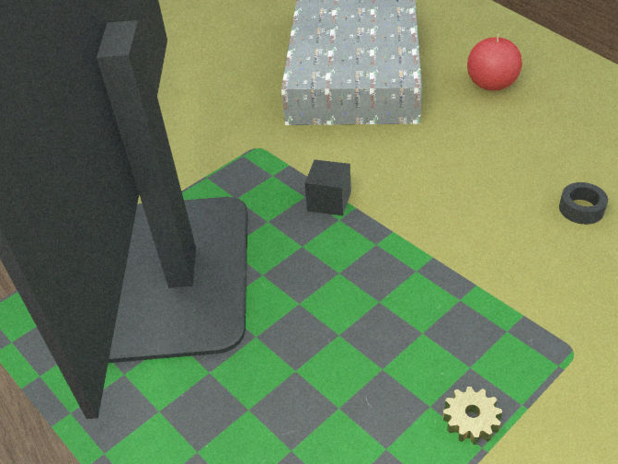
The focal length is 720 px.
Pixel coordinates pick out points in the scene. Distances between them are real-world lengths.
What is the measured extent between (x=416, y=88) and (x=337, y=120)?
0.11 meters

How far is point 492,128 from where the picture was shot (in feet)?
3.03

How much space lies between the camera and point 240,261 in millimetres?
770

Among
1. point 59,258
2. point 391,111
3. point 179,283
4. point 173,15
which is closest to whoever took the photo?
point 59,258

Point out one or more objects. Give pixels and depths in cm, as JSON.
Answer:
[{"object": "gear", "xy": [468, 423], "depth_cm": 61.2}, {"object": "cube", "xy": [328, 187], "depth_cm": 79.9}, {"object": "box", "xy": [353, 63], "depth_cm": 94.7}, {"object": "monitor", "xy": [76, 178], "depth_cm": 49.8}]

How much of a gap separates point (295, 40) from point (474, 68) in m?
0.25

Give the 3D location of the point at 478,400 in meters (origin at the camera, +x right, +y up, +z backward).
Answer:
(0.149, -0.147, -0.628)

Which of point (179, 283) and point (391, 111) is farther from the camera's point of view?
point (391, 111)

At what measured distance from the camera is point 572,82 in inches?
38.73

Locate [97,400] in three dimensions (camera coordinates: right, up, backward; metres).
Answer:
(-0.146, -0.117, -0.504)

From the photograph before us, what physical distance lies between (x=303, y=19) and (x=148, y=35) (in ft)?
1.10

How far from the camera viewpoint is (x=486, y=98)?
3.185 ft

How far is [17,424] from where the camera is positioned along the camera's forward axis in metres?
1.57

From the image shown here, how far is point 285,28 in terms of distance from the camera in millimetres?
1140

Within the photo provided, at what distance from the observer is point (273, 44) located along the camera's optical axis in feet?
3.63

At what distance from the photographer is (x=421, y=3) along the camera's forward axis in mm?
1170

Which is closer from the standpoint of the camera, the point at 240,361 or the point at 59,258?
the point at 59,258

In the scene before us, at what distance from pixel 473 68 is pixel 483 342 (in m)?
0.42
